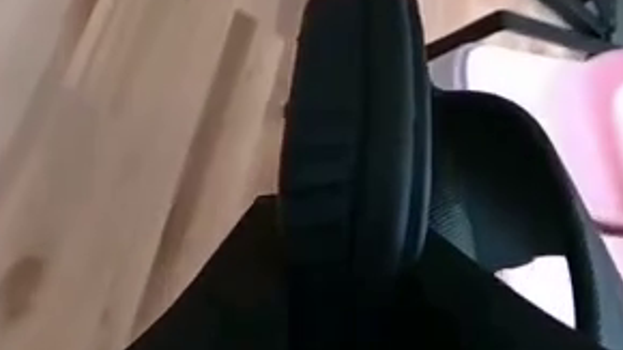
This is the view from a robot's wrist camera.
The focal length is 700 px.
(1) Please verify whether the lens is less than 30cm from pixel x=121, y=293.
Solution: no
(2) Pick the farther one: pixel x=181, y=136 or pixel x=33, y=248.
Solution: pixel x=181, y=136
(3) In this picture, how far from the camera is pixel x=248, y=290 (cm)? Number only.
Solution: 7.5
